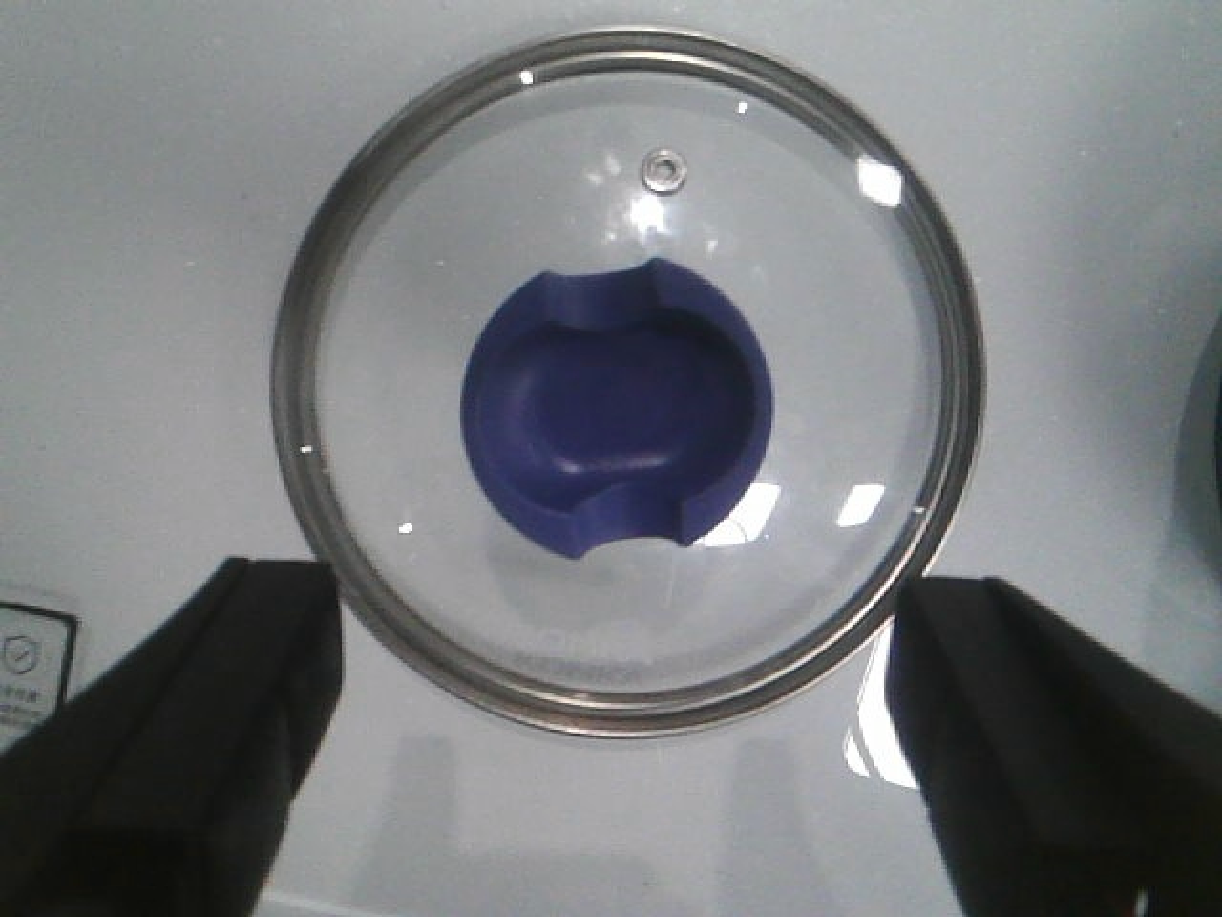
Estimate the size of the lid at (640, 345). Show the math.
Physical size ≈ 17.4 cm
Endpoints: (494, 710), (756, 56)
Size in pixels = √((756 − 494)² + (710 − 56)²) = 705 px
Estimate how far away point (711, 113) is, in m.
0.229
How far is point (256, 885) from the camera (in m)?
0.082
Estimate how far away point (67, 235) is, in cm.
24.2
